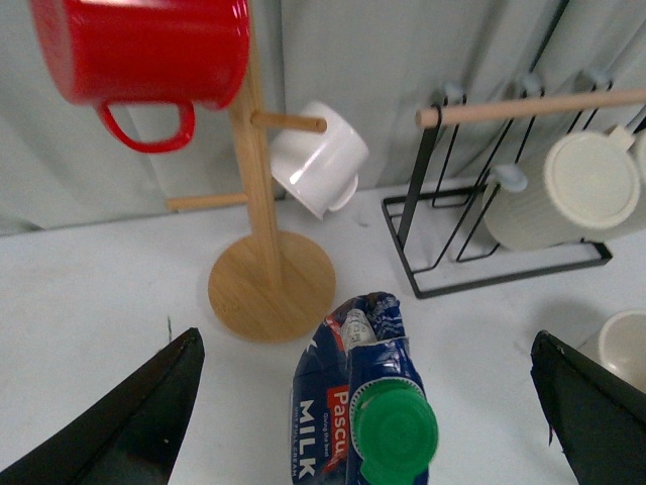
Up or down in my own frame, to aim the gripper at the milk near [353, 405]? It's down.
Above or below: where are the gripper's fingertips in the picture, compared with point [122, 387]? The gripper's fingertips appear above point [122, 387] in the picture.
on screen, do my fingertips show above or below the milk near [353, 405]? The fingertips appear above the milk near [353, 405] in the photo.
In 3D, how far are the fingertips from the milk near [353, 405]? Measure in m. Something like 0.061 m.
